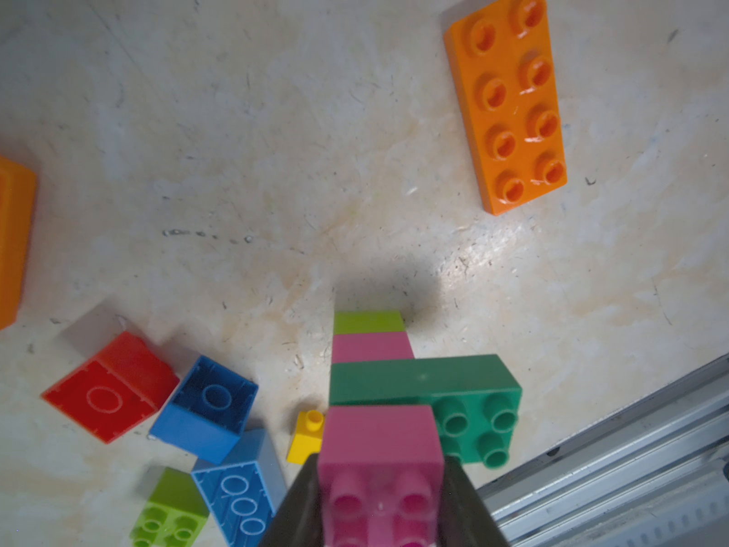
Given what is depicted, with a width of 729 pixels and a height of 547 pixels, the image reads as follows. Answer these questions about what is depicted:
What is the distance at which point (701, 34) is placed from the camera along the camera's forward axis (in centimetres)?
11.2

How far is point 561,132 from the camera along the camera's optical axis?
0.111 metres

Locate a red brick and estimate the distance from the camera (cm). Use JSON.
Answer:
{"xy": [110, 389], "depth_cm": 12.4}

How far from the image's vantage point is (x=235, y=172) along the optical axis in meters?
0.118

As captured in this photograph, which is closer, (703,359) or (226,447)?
(226,447)

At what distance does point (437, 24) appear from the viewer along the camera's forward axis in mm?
106

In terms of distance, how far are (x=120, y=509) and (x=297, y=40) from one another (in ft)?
0.806

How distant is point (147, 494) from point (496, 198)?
237mm

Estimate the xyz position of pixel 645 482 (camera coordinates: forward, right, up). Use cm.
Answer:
(20.3, 19.9, -13.8)

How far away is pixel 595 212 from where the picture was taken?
0.133 m

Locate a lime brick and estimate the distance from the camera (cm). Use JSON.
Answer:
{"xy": [368, 322], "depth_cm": 13.3}

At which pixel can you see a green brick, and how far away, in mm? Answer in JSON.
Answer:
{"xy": [422, 384], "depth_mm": 97}

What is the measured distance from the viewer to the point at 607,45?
0.112 metres

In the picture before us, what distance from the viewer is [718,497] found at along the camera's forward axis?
0.210 meters

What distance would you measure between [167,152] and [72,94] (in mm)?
30

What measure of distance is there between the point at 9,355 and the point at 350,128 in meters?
0.175

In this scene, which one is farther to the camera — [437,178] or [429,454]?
[437,178]

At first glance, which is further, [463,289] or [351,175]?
[463,289]

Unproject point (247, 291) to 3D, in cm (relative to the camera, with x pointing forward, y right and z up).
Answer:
(13.5, -5.1, -0.8)

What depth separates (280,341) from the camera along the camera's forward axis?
145 mm
